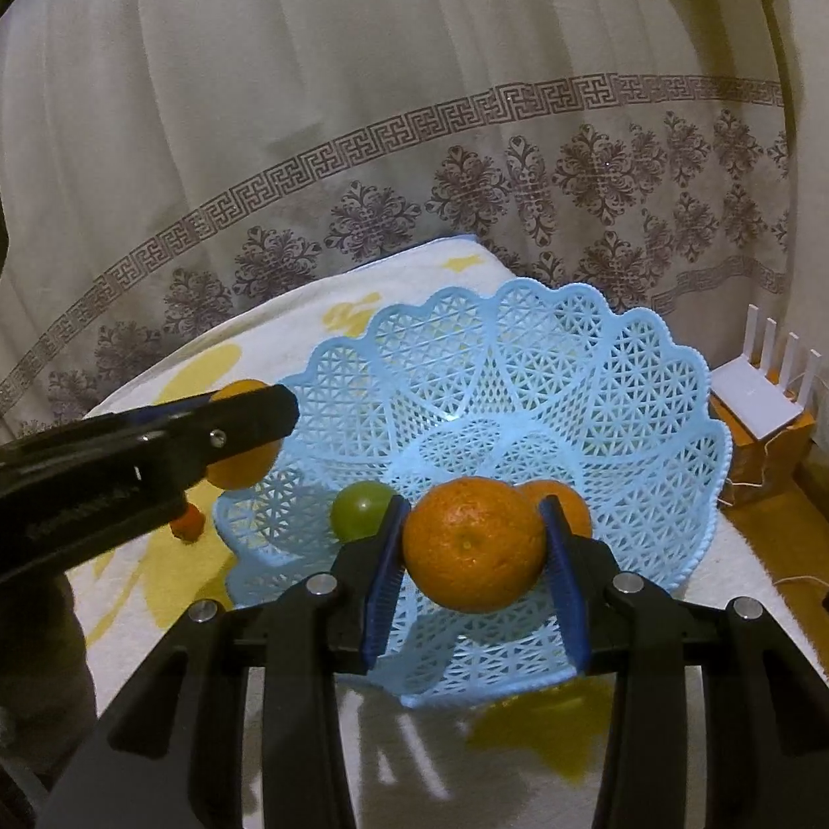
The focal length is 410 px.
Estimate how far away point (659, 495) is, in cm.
14.1
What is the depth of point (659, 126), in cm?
50.8
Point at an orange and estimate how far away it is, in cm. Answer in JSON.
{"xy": [473, 537], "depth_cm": 9.4}
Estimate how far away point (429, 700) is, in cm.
8.3
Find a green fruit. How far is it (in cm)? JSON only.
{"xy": [359, 508], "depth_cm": 16.8}
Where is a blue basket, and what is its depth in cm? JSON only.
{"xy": [528, 382], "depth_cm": 23.1}
